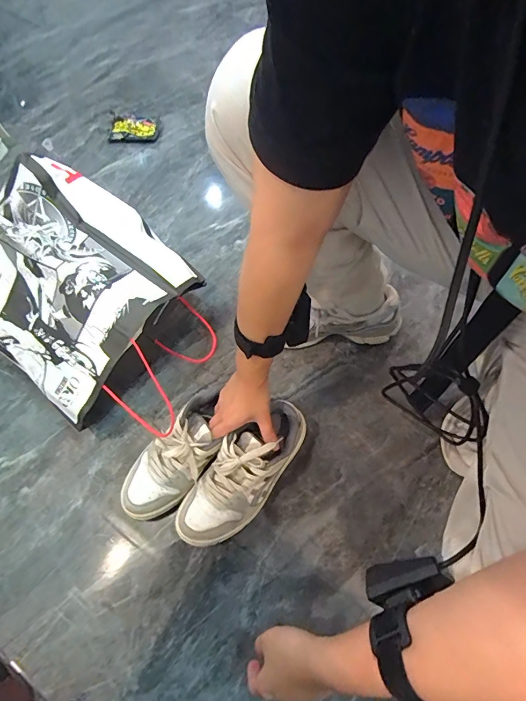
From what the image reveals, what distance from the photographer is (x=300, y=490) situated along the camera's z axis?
637 mm

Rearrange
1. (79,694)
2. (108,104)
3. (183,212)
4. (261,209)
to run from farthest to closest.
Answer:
(108,104) > (183,212) > (79,694) > (261,209)

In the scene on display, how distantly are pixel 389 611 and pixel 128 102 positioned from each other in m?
1.208

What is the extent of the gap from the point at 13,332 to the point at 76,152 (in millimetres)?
589

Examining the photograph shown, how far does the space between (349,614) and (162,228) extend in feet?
2.614

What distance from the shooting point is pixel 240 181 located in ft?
1.329

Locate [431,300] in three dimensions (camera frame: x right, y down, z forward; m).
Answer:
(0.332, -0.099, 0.775)

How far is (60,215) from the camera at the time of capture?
61.7cm

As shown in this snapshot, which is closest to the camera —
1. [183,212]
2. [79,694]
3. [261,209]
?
[261,209]

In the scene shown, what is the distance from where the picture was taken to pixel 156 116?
1.015m

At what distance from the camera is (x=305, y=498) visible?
632 millimetres

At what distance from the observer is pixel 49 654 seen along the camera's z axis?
0.557 meters

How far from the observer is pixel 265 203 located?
0.324 metres

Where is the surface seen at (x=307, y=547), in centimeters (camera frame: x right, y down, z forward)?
(6.8, 30.2, 60.2)

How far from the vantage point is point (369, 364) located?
717 mm

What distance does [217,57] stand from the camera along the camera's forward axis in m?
1.180

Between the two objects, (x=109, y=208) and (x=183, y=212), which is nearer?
(x=109, y=208)

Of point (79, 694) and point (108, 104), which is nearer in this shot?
point (79, 694)

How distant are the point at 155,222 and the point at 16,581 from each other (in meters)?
0.710

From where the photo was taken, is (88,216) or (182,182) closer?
(88,216)

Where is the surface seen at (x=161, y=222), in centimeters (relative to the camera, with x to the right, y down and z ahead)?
(-22.6, -28.7, 87.8)

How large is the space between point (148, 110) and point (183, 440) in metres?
0.894

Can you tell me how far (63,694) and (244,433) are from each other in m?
0.433
